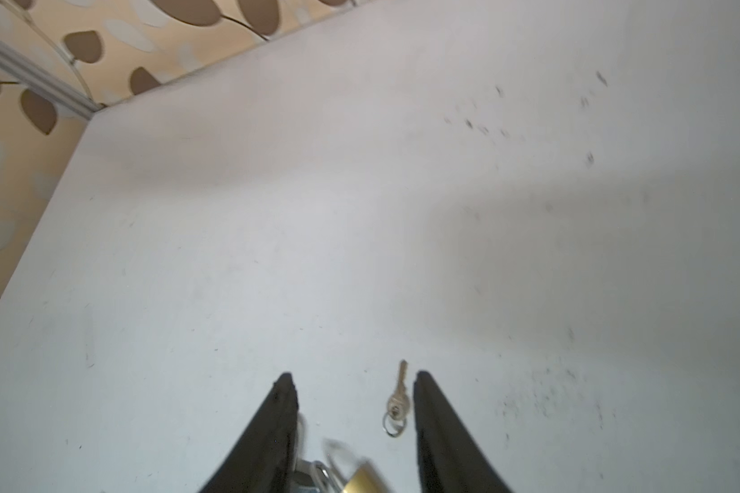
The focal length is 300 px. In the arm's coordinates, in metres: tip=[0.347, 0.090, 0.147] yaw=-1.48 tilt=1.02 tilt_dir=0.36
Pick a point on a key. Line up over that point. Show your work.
Key: at (398, 398)
Where the gripper would land: (430, 388)
Gap right in the image: about 0.018 m (measured in the arm's xy plane; from this camera angle, the point appears left of the landing spot)
Gap up in the image: about -0.003 m
Image right, in the arm's axes = (cos(yaw), sin(yaw)) = (cos(-1.48), sin(-1.48)) = (0.091, -0.996)
Image up, in the arm's axes = (-sin(yaw), cos(yaw)) = (0.996, 0.091)
Move = gap right * image right + gap up * image up = 0.018 * (0.091, -0.996) + (-0.003) * (0.996, 0.091) = (-0.001, -0.018) m
Goal = tip + move = (0.347, 0.090) + (-0.001, -0.018) = (0.346, 0.072) m
Distance to move = sqrt((-0.001)^2 + (-0.018)^2) = 0.018 m
Lined up before moving (within 0.02 m)? 0.018 < 0.02, so yes
